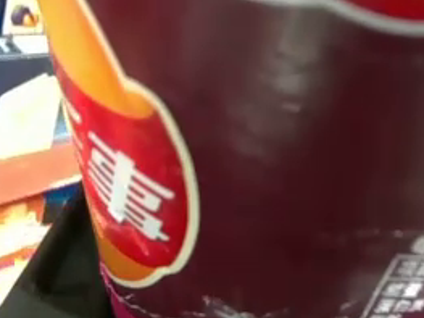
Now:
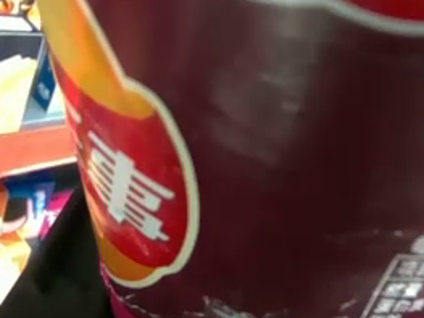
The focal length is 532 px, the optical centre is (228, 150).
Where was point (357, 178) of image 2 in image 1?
on the gripper
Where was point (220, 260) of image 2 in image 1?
on the gripper
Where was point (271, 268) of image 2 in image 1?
on the gripper
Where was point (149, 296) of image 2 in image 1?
on the gripper
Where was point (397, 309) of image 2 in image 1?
on the gripper
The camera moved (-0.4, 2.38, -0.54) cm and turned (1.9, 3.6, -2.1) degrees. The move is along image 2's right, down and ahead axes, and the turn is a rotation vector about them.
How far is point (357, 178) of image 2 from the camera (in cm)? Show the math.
In image 1: it moves with the camera, so can't triangulate
Depth ≈ 4.8 cm
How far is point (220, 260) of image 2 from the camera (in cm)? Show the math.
In image 1: it moves with the camera, so can't triangulate
Depth ≈ 5.8 cm
